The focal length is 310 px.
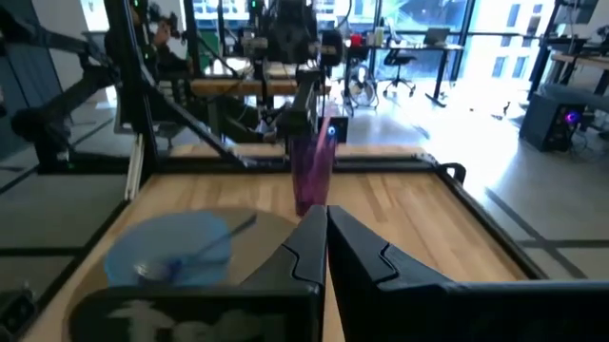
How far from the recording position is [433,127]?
350.6 cm

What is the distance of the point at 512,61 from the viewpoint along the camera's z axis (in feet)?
14.473

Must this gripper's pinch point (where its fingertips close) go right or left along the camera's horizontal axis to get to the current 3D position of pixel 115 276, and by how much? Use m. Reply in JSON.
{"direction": "left", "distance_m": 0.258}

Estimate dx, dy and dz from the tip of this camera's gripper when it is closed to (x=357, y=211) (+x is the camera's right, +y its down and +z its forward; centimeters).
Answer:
(10.4, 7.1, 54.0)

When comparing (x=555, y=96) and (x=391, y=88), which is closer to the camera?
(x=555, y=96)

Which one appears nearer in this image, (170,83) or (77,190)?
(170,83)

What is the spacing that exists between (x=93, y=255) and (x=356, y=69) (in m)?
4.194

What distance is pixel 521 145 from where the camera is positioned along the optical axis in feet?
10.094

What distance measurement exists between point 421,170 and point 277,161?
1.225ft

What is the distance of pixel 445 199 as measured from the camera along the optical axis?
69.6 cm

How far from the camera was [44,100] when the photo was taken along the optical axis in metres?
3.159

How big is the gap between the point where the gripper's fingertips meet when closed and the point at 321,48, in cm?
46.8

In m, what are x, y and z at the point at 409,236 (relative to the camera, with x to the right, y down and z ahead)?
(0.201, 0.127, 0.580)

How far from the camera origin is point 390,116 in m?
3.813

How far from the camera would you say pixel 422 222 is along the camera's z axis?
616 millimetres

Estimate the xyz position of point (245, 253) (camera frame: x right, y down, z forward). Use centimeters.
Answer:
(-9.8, 14.6, 53.4)

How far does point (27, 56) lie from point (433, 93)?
16.103ft

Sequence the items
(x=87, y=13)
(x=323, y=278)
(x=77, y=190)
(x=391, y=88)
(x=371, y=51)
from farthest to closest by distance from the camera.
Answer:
(x=391, y=88) > (x=371, y=51) > (x=87, y=13) > (x=77, y=190) > (x=323, y=278)

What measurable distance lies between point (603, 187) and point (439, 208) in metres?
2.676

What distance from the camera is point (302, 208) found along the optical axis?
618 millimetres

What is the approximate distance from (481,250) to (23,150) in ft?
12.407

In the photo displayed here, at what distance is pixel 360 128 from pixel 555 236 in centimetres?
200.2

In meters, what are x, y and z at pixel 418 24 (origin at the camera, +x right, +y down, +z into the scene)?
(1.690, -2.113, 4.490)

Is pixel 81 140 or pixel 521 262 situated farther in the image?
pixel 81 140

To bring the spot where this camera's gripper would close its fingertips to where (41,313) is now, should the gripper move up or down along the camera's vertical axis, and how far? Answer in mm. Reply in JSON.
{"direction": "down", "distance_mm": 181}

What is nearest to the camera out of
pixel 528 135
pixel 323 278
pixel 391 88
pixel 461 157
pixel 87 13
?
pixel 323 278

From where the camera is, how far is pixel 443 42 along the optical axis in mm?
4127
